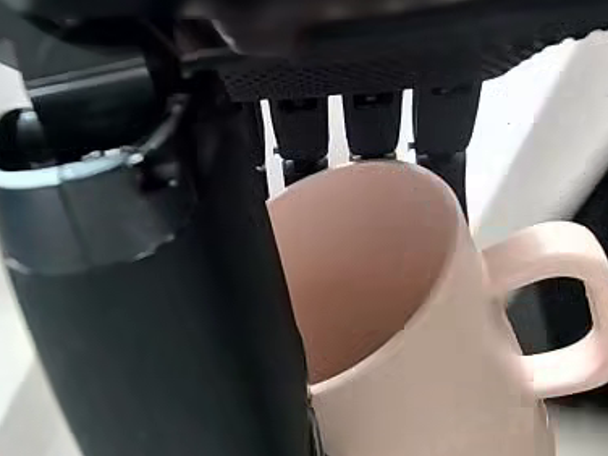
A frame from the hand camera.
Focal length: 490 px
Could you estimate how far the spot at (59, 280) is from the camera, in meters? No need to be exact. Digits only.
0.06
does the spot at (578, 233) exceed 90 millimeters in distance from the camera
Yes
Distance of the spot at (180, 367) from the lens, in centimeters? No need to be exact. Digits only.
6
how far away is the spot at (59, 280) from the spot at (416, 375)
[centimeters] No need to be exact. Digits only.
7
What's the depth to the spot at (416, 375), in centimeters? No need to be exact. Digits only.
10
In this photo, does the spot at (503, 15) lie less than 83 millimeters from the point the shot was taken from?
Yes
